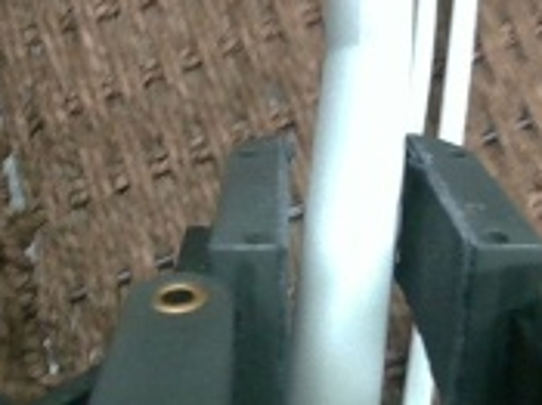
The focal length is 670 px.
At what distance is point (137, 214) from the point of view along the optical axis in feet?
0.600

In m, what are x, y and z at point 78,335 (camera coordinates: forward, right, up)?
(0.176, -0.049, -0.034)

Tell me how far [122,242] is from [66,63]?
5.5 cm

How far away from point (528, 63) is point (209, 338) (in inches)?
6.29

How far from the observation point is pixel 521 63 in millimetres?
192

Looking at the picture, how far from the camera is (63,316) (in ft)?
0.582

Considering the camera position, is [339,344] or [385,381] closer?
[339,344]

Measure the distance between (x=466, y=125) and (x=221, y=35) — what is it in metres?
0.075

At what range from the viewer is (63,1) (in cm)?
19.7

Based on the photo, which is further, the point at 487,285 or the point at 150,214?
the point at 150,214

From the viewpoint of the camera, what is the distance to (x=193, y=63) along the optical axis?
192 millimetres

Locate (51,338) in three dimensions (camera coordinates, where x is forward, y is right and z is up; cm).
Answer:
(17.6, -5.6, -3.4)

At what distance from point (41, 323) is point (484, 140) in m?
0.129

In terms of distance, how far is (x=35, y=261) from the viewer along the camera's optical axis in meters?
0.181

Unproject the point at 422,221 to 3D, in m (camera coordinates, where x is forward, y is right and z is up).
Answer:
(0.090, 0.020, -0.002)

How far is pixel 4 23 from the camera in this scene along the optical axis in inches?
7.70

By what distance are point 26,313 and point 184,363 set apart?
128 millimetres

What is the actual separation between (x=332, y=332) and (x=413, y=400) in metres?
0.094

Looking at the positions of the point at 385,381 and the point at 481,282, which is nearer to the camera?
the point at 481,282

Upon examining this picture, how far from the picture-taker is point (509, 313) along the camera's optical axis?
0.076 m

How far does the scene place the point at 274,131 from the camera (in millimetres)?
189
